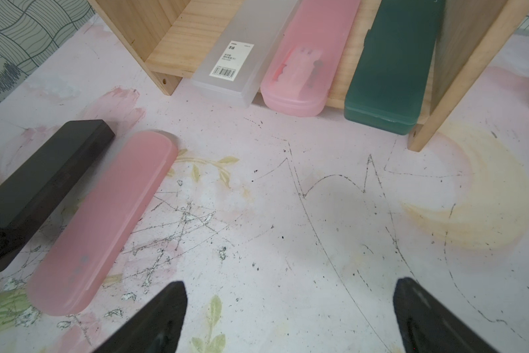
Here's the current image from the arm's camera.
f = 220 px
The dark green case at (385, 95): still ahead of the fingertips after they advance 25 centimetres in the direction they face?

No

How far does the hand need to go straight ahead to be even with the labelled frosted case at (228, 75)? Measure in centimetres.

19.9 centimetres

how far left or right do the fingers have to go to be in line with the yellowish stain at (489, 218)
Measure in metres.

0.217 metres right

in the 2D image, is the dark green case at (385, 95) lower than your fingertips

No

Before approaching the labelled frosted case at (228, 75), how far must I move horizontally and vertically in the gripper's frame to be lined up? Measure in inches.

2.7 inches left, 2.3 inches up

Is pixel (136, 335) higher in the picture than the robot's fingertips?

No

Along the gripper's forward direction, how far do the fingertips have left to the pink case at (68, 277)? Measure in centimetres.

10.4 centimetres

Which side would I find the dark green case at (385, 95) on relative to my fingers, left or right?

Right

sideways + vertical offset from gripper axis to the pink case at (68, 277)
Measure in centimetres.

24.4 centimetres left, 12.7 centimetres down

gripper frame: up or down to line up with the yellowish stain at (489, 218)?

Down

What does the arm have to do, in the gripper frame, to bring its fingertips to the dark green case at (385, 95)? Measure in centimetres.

9.2 centimetres right, 4.7 centimetres up, 15.8 centimetres forward

